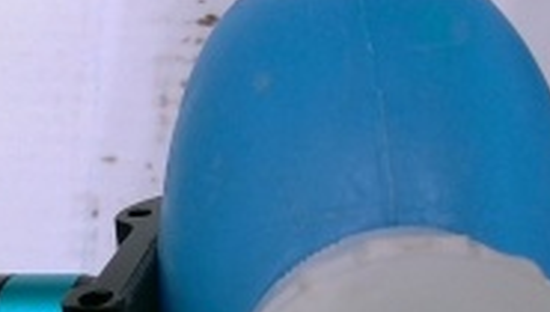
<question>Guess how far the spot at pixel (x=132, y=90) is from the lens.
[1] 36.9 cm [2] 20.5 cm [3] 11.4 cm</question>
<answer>1</answer>
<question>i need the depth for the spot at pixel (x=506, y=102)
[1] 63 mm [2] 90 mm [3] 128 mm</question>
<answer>2</answer>
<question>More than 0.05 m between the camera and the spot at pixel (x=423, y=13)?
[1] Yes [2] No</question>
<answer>1</answer>
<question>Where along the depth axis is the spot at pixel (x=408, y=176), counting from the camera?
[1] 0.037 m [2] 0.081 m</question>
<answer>2</answer>
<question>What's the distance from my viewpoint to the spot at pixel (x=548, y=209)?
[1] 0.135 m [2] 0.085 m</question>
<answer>2</answer>
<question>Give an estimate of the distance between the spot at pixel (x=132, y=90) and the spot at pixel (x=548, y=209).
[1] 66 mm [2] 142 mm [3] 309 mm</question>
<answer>3</answer>
